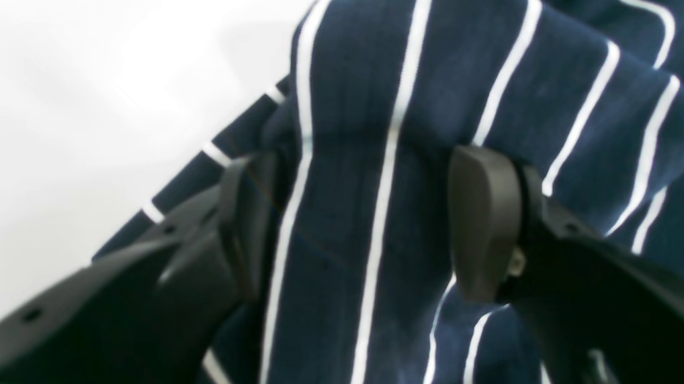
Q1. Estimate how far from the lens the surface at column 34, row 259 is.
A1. approx. 5.2 inches

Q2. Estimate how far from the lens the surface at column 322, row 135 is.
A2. approx. 3.9 inches

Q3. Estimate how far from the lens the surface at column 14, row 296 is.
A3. approx. 5.2 inches

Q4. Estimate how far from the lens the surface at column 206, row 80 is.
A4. approx. 4.9 inches

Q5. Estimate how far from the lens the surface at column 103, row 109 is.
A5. approx. 5.0 inches

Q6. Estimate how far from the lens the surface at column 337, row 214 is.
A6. approx. 3.9 inches

